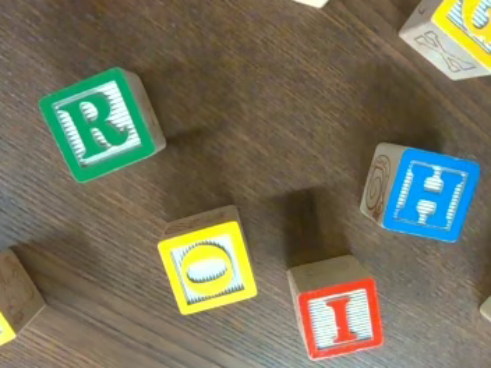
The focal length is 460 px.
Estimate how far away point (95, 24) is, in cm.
17.1
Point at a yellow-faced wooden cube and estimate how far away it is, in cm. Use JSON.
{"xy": [202, 247], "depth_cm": 16.3}
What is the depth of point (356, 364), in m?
0.215
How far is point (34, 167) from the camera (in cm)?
18.3
